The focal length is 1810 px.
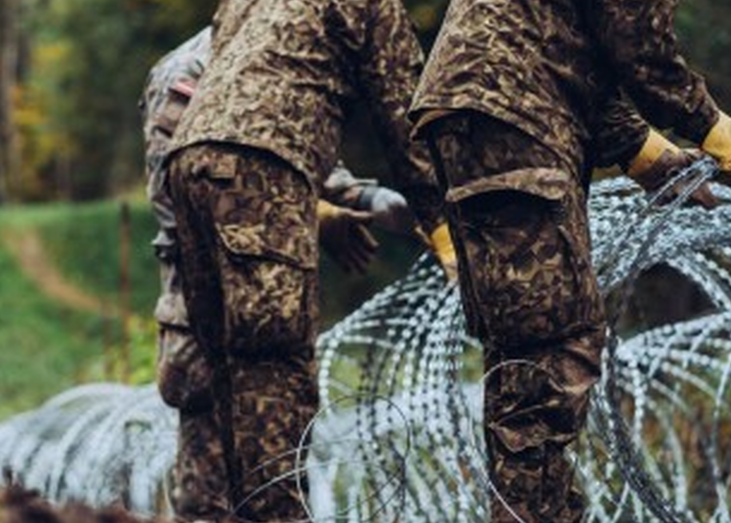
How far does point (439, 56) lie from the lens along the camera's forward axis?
5111 millimetres

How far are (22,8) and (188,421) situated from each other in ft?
144

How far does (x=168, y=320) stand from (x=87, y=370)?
13202 millimetres

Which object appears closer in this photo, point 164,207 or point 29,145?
point 164,207

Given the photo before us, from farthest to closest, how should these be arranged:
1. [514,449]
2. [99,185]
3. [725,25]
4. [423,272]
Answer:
[99,185]
[725,25]
[423,272]
[514,449]

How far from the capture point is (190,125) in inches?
215

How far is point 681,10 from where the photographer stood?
16.1 m

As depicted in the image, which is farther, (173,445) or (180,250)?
(173,445)

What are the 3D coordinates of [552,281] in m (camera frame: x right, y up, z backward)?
(0.51, -0.05, -4.98)

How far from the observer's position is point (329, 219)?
628 cm

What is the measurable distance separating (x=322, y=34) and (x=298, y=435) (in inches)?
47.6

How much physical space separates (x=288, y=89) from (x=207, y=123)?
0.87ft

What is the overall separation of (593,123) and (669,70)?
0.98 ft

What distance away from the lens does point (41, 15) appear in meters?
43.0

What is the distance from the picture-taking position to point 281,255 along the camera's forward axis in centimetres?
531

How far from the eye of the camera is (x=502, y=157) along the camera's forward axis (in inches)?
196

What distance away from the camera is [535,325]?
5009 millimetres

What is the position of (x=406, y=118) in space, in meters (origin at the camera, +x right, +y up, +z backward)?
(0.12, 0.43, -5.46)

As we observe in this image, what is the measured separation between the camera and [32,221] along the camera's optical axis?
3472 centimetres

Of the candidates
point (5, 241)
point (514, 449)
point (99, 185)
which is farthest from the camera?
point (99, 185)

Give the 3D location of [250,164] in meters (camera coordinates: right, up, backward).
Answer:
(-0.34, 0.29, -5.32)

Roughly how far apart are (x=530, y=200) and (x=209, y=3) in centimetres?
2692

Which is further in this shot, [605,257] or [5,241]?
[5,241]
